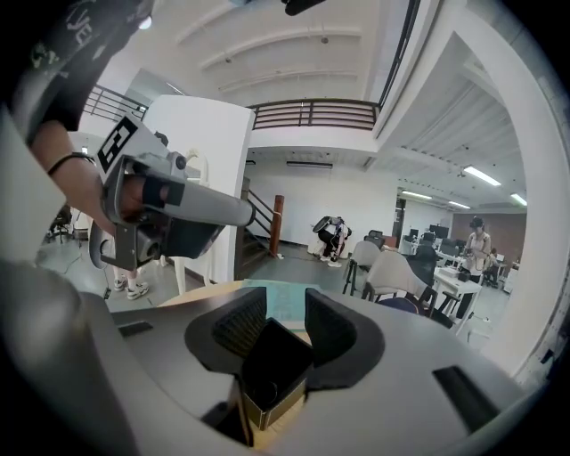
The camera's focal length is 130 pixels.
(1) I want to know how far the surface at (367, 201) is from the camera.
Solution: roughly 131.1 in
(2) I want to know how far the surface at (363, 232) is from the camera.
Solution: roughly 133.6 in
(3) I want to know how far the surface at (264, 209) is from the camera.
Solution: roughly 154.0 in
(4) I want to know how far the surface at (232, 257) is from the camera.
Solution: roughly 57.1 in
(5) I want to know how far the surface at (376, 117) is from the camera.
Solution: roughly 83.8 in
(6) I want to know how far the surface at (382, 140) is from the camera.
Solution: roughly 72.1 in
